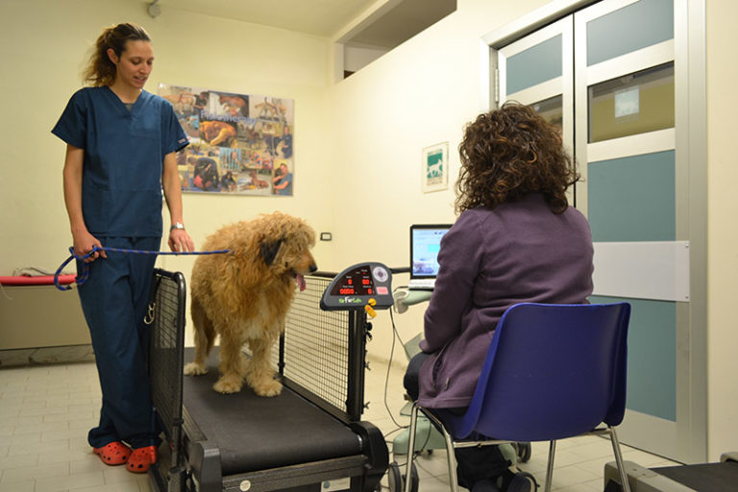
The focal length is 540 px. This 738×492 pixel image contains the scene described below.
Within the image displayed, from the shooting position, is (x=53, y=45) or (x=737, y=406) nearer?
(x=737, y=406)

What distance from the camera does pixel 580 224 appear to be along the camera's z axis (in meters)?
1.52

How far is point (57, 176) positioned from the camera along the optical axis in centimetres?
484

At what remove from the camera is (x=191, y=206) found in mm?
5297

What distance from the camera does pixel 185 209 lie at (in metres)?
5.28

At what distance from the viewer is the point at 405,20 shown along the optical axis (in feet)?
18.0

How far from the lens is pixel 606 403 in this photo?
4.78 feet

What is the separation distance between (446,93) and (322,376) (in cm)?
258

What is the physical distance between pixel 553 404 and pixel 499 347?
0.22 metres

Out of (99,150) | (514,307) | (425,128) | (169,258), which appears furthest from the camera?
(169,258)

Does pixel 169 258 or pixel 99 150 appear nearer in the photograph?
pixel 99 150

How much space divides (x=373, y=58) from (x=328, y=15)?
88cm

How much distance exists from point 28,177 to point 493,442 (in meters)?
4.81

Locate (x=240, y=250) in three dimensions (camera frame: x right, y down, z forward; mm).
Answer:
(-517, 17, 2188)

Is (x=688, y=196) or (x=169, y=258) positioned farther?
(x=169, y=258)

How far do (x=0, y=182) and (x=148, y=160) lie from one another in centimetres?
325

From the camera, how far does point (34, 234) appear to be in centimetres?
475

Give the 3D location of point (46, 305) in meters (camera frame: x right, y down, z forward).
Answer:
(-2.58, 0.47, 4.34)

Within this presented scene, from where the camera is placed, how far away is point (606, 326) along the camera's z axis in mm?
1402

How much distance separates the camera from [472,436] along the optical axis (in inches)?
60.5

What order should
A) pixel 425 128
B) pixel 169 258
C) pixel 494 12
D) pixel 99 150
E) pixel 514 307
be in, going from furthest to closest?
pixel 169 258
pixel 425 128
pixel 494 12
pixel 99 150
pixel 514 307

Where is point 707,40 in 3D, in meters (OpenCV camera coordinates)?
(1.50, -0.91, 2.40)

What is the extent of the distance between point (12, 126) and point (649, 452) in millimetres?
5298
